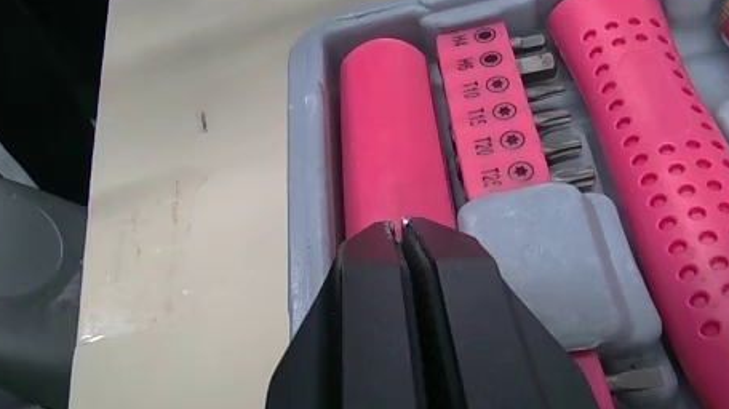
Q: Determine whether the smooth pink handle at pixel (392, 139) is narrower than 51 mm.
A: Yes
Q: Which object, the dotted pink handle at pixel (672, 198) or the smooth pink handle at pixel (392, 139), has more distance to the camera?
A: The smooth pink handle
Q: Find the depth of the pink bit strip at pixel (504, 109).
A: About 130 mm
